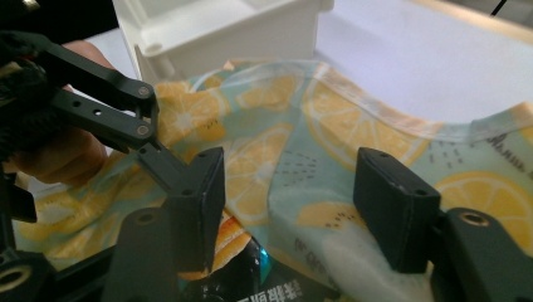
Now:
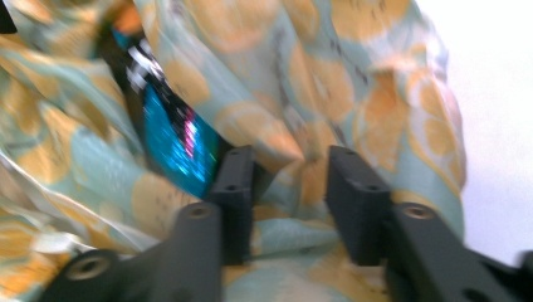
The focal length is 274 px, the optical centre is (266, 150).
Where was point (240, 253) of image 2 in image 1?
on the gripper
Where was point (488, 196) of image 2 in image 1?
out of view
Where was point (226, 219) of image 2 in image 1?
on the gripper
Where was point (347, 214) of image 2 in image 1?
on the gripper
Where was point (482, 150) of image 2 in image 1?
out of view
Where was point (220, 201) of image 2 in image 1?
on the gripper
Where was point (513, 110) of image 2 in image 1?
out of view
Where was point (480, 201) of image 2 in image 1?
out of view
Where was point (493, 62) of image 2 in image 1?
out of view
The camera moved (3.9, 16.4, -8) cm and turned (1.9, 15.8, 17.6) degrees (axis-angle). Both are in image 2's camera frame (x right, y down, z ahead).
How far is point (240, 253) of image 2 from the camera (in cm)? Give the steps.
Match in image 1: it moves with the camera, so can't triangulate
Depth by eye ≈ 8.1 cm
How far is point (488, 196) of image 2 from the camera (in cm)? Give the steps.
Match in image 1: out of view, so can't triangulate
Depth by eye ≈ 15.3 cm
